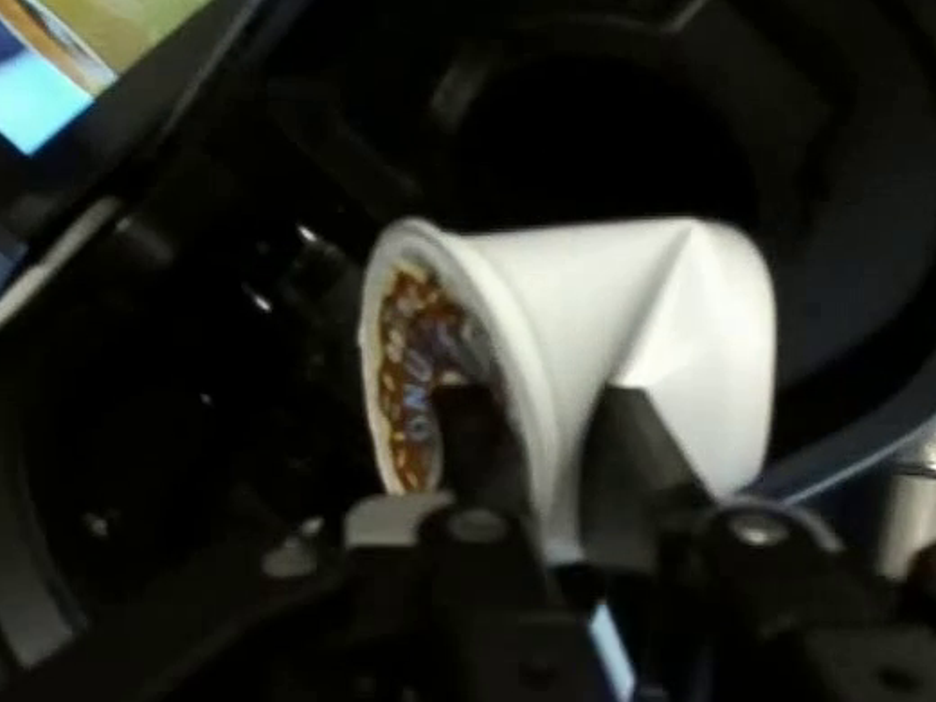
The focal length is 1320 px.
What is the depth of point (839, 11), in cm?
17.3
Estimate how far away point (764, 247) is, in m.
0.193
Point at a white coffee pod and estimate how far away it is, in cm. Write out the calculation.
Location: (555, 315)
Opposite edges: (567, 227), (567, 562)
Size in pixels = 562 - 227 = 335 px
Physical size: about 4.2 cm
Distance = focal length * physical size / size in pixels = 1320 * 4.2 / 335 = 16.5 cm
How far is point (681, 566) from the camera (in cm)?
12.9
